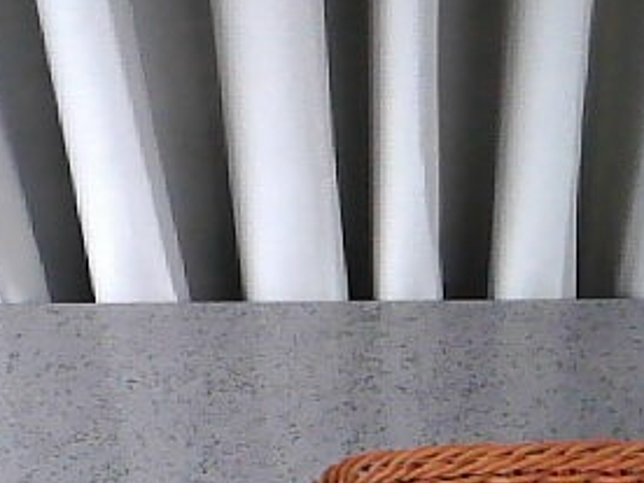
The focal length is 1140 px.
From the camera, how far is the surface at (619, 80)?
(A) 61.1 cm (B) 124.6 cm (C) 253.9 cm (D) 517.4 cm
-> A
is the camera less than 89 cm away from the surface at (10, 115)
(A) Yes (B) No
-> A
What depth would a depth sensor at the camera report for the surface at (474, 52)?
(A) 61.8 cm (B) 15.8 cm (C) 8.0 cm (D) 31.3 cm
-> A
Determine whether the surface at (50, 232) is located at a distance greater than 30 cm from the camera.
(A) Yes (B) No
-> A
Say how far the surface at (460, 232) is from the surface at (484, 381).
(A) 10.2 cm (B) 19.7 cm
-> A
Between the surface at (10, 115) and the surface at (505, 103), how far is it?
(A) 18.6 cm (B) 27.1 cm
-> B
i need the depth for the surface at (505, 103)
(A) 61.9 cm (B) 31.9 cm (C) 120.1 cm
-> A
